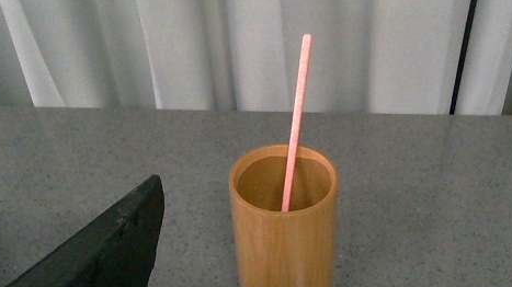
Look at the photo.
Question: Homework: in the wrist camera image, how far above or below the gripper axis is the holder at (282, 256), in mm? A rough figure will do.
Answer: down: 188 mm

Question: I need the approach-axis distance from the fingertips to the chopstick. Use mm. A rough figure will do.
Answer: 216 mm

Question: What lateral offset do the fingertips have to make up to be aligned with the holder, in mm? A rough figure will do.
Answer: left: 20 mm

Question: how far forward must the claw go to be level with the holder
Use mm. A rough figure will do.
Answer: 133 mm

